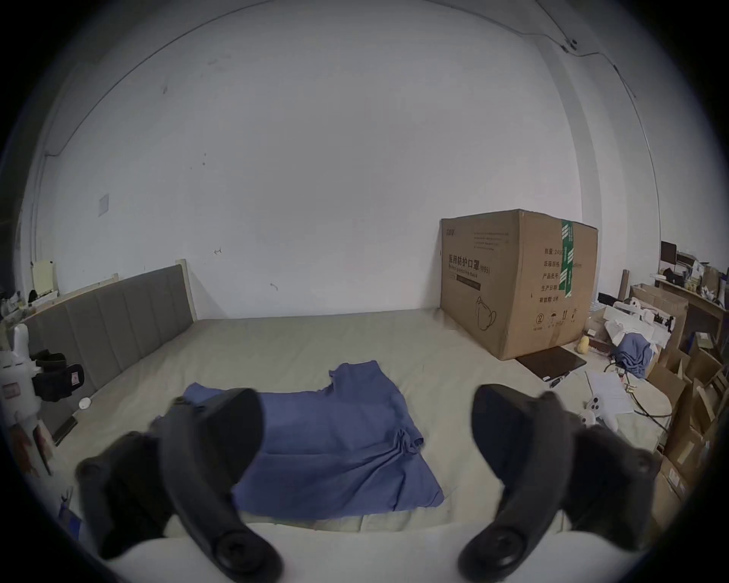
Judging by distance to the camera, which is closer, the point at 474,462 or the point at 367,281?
the point at 474,462

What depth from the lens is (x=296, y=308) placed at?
1.142 meters

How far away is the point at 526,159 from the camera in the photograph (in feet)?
3.175

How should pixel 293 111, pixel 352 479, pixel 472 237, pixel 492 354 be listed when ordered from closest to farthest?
pixel 352 479
pixel 492 354
pixel 472 237
pixel 293 111

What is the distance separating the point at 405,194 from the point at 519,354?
35.32 inches

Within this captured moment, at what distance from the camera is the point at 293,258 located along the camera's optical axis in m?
1.076

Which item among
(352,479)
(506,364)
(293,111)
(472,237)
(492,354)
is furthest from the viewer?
(293,111)

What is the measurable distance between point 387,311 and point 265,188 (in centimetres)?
93.7

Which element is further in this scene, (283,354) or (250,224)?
(250,224)

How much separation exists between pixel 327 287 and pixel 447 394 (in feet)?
2.642

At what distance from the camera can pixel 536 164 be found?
3.196ft

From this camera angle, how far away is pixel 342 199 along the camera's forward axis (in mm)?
1018

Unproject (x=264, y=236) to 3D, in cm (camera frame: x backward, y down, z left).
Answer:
(-103.6, -29.1, 52.5)

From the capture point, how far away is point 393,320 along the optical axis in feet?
3.355

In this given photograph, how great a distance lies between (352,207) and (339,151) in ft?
1.005

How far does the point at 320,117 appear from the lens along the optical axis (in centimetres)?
88.3

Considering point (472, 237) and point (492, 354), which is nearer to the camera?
point (492, 354)

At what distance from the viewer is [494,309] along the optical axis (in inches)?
26.30

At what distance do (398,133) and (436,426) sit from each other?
1.243 metres

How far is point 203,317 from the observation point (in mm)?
1110

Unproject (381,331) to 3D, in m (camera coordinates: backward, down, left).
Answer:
(-0.907, 0.170, -0.072)

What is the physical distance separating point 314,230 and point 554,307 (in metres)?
1.104

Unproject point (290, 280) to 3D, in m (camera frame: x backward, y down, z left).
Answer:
(-1.104, -0.060, 0.389)
